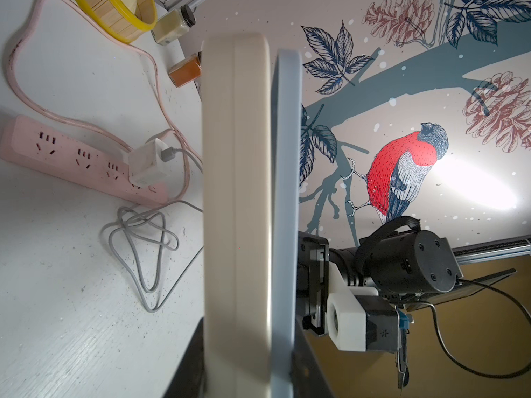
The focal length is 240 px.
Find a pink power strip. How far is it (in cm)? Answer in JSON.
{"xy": [36, 147], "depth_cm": 25.4}
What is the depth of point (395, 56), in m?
0.668
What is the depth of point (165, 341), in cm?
38.1
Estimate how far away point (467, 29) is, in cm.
61.2
